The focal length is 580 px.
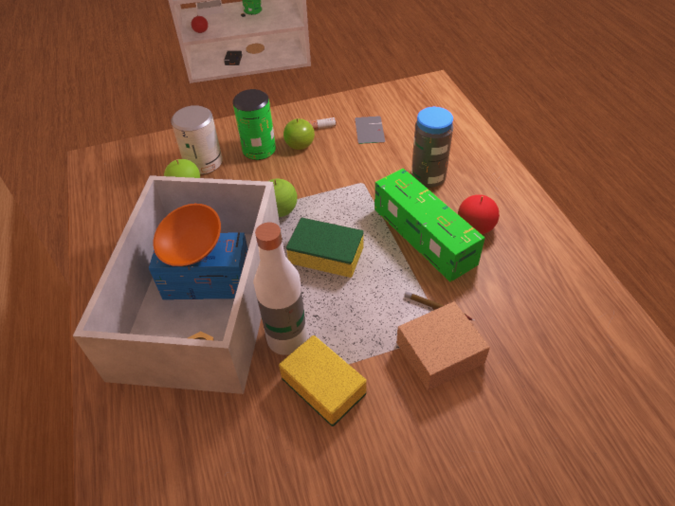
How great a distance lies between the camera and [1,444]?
87.7 centimetres

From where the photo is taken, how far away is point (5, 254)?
1083 millimetres

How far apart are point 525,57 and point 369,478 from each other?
2452mm

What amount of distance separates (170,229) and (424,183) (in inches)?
17.84

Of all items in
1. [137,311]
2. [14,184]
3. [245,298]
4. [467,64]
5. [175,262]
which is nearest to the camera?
[245,298]

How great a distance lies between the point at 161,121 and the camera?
2452 mm

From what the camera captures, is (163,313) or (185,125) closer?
(163,313)

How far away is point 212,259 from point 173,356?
16.8cm

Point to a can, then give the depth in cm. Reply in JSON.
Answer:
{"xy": [254, 124], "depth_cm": 105.0}

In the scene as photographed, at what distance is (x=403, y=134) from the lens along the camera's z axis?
1156mm

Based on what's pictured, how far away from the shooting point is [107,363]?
771mm

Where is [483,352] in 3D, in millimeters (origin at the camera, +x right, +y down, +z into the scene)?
(199, 136, 786)

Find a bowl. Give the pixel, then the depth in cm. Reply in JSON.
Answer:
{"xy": [187, 235], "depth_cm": 86.6}

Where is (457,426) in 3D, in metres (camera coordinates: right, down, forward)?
(0.157, 0.227, 0.757)

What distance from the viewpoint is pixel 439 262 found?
91.0 centimetres

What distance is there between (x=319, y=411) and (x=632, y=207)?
5.577ft

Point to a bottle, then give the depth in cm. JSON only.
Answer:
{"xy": [279, 293], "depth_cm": 72.6}

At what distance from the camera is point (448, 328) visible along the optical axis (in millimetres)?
803

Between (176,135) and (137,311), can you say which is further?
(176,135)

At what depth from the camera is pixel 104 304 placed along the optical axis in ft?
2.566

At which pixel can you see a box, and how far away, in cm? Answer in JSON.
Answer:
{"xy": [204, 273], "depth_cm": 85.1}
